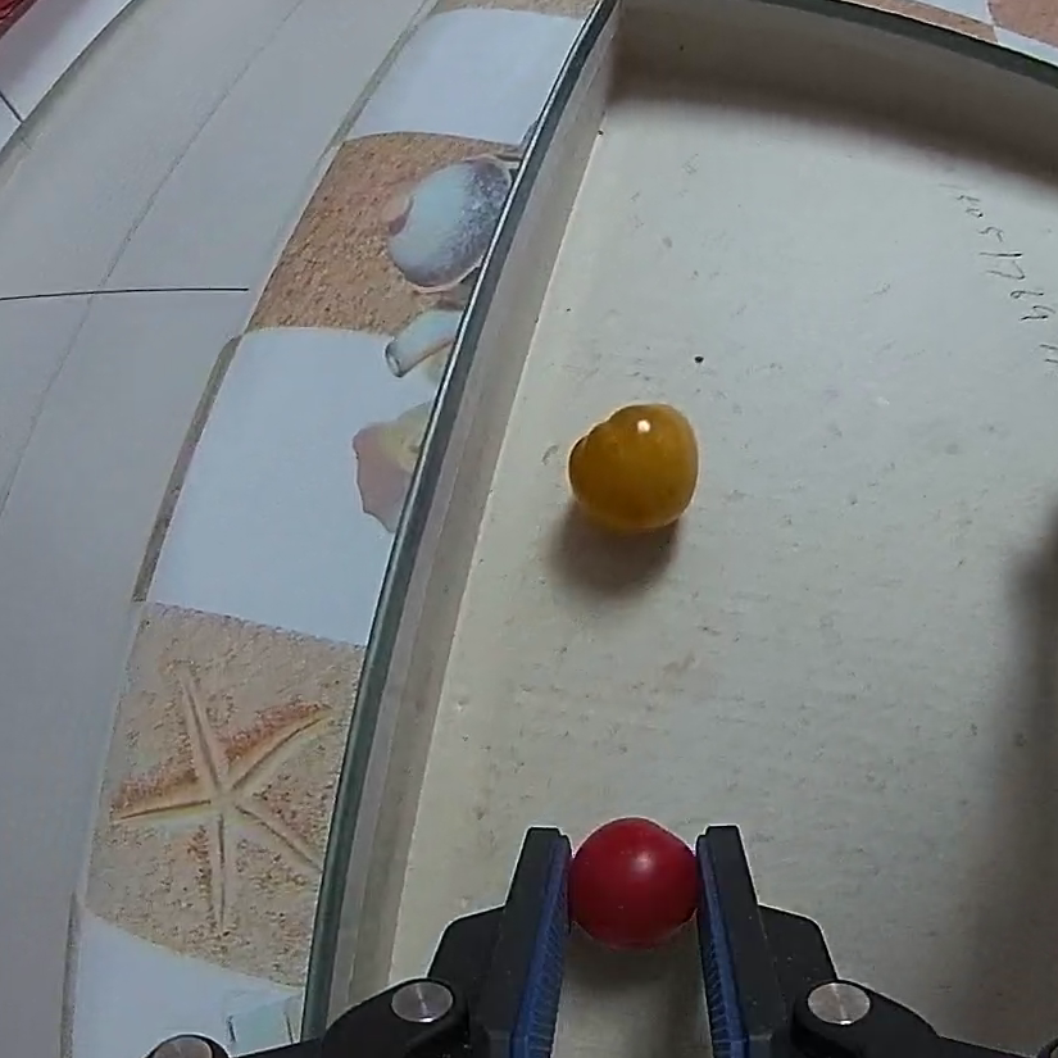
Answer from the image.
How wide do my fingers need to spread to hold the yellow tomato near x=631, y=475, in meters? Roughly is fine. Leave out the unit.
0.02
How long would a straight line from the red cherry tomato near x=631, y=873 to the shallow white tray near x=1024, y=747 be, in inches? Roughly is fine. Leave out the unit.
3
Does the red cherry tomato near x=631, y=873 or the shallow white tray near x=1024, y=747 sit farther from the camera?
shallow white tray
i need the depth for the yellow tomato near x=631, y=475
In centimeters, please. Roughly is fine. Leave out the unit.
13
